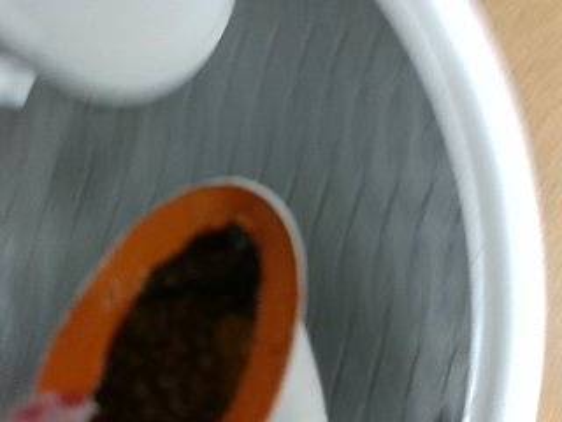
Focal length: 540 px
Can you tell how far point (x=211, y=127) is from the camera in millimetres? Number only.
158

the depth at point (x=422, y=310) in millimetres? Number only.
154

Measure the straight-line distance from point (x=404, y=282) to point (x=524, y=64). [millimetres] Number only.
251

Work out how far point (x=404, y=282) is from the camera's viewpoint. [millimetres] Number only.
154

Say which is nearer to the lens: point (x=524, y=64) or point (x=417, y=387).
point (x=417, y=387)

